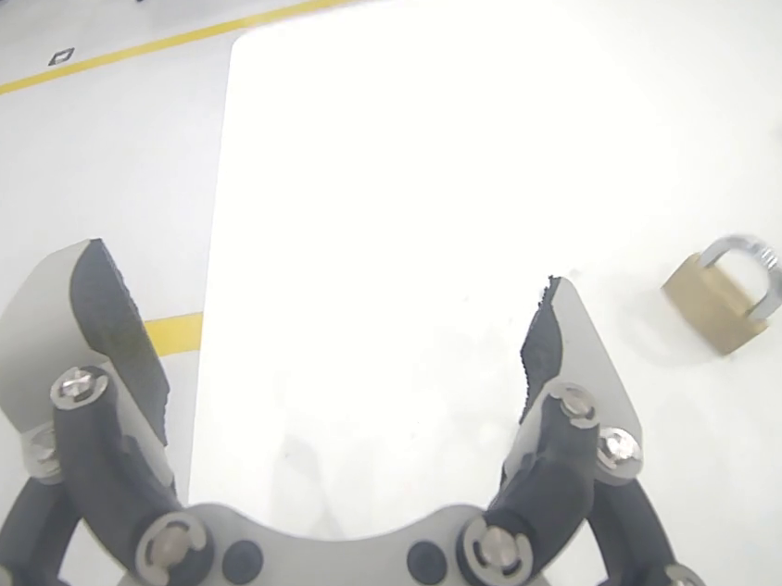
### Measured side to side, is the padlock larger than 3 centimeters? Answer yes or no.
yes

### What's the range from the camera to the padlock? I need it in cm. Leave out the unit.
19.5

